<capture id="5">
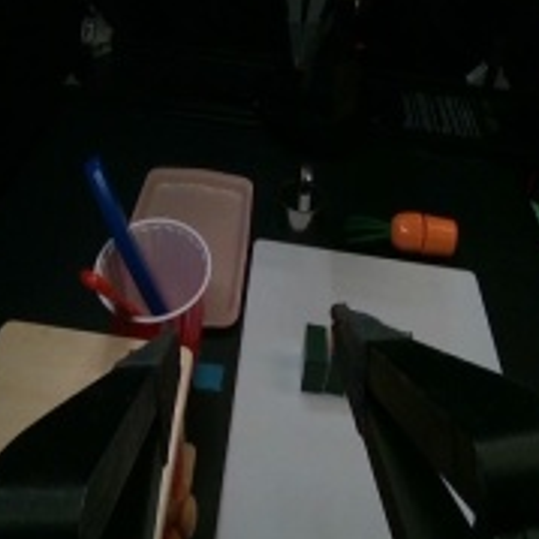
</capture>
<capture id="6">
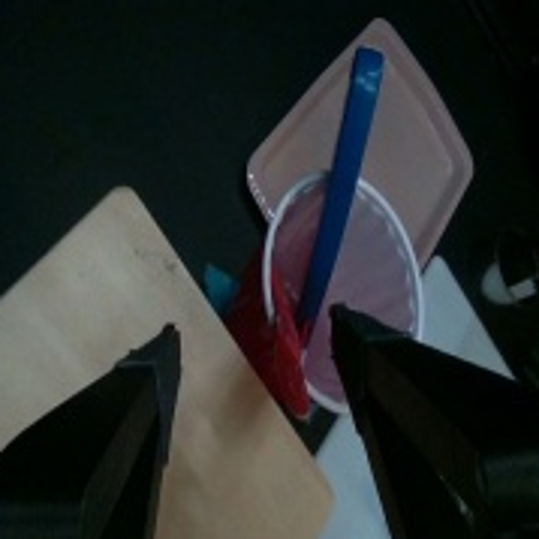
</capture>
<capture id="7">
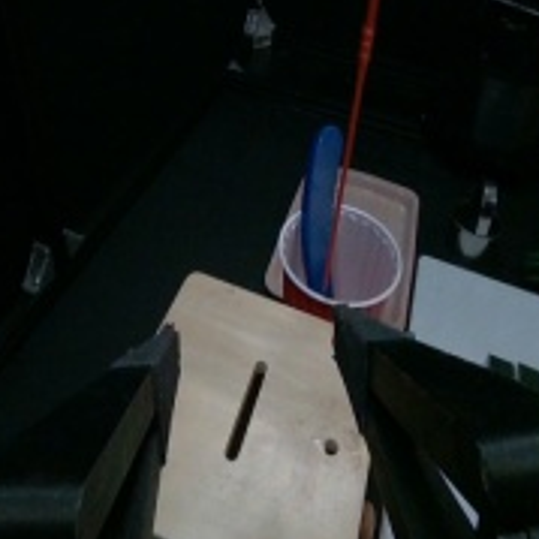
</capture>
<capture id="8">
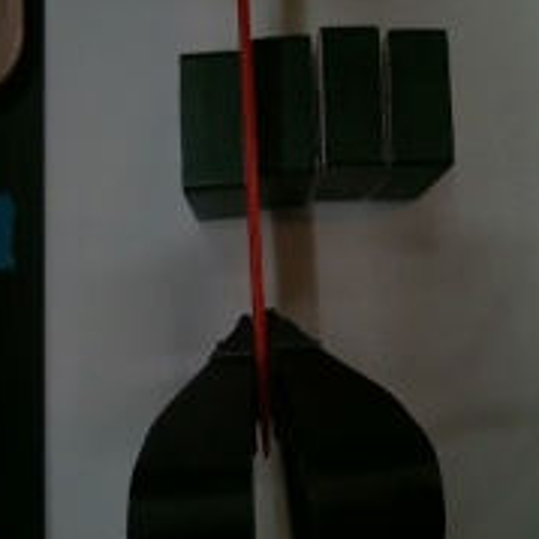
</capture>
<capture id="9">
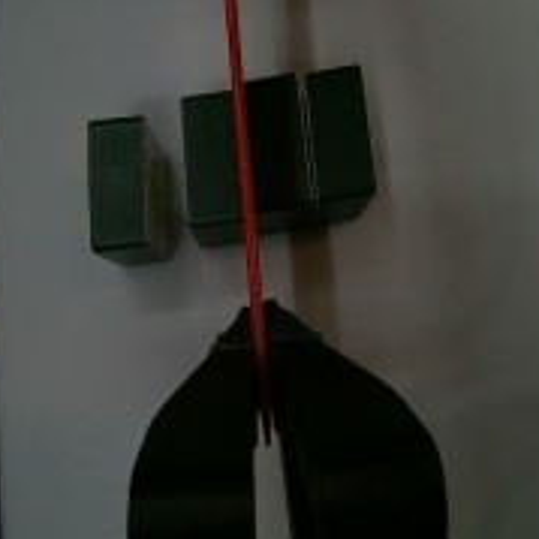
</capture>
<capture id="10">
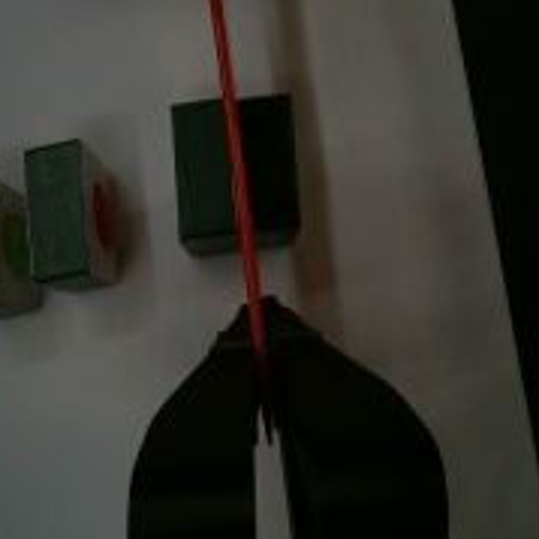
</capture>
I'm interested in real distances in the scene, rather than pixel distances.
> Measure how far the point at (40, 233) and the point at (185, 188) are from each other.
That's roughly 5.0 cm.
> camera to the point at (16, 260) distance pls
17.0 cm.
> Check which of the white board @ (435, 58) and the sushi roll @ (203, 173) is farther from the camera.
That would be the white board.
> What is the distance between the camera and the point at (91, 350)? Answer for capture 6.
That's 18.9 cm.
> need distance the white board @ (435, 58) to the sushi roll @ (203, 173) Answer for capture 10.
About 10.4 cm, straight-line.
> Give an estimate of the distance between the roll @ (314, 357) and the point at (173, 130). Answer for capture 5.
They're about 38.1 cm apart.
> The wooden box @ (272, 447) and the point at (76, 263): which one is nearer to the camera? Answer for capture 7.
The wooden box @ (272, 447), it seems.
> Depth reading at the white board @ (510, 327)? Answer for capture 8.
Its depth is about 18.5 cm.
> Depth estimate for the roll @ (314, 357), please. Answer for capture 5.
Looks like 42.9 cm.
